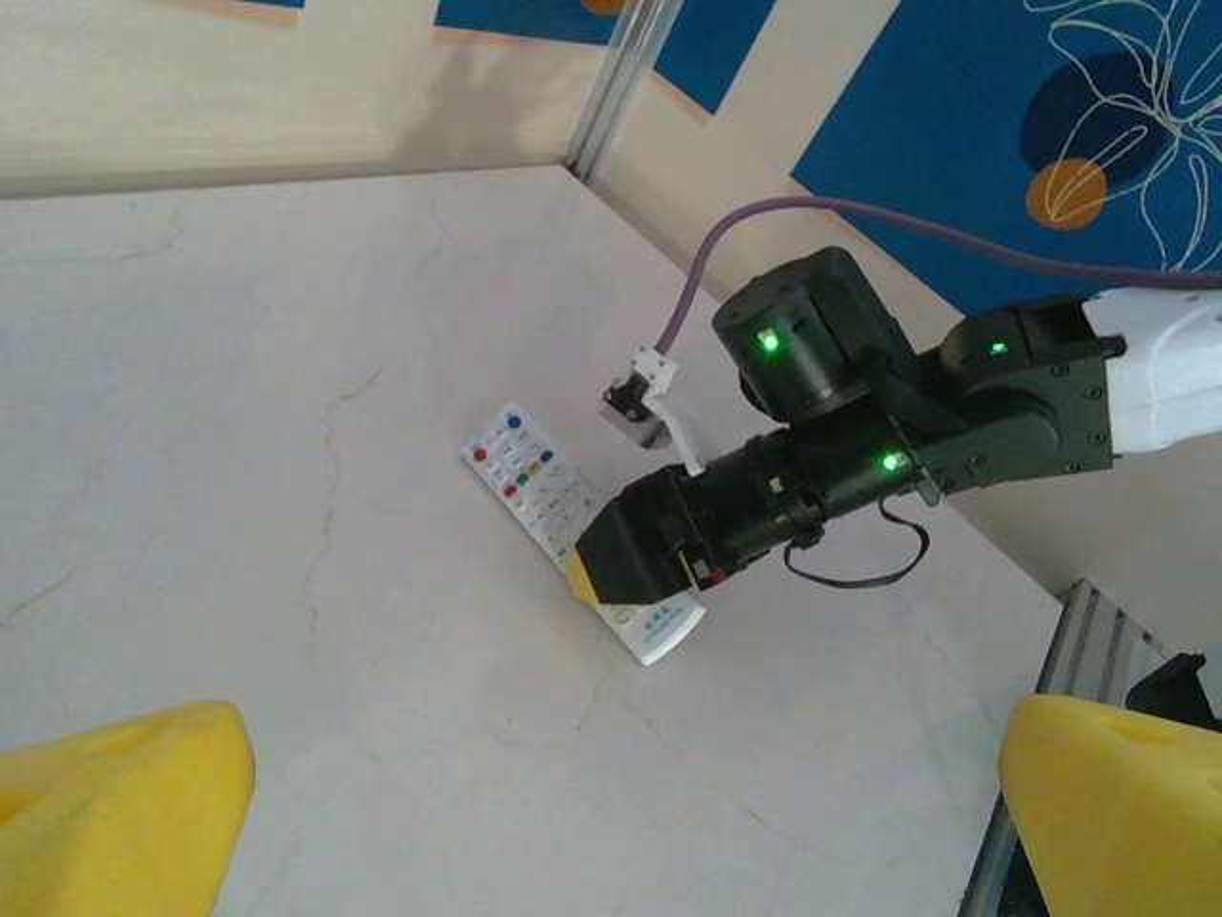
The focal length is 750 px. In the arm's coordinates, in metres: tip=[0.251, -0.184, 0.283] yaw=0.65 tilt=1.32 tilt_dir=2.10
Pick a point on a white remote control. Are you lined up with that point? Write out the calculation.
White remote control: at (518, 467)
Where the gripper would land, going straight down: below the image
Error right in the image ≈ 0.040 m
Error up in the image ≈ 0.317 m
Image right, in the arm's axes = (cos(yaw), sin(yaw)) = (cos(0.65), sin(0.65)) = (0.796, 0.605)
Image up, in the arm's axes = (-sin(yaw), cos(yaw)) = (-0.605, 0.796)
Move = error right × image right + error up × image up = 0.040 × (0.796, 0.605) + 0.317 × (-0.605, 0.796) = (-0.160, 0.277) m
Goal = tip + move = (0.251, -0.184) + (-0.160, 0.277) = (0.091, 0.093) m
Distance to move = √((-0.160)² + 0.277²) = 0.320 m
Lined up (within 0.02 m)? 0.320 ≥ 0.02, so no
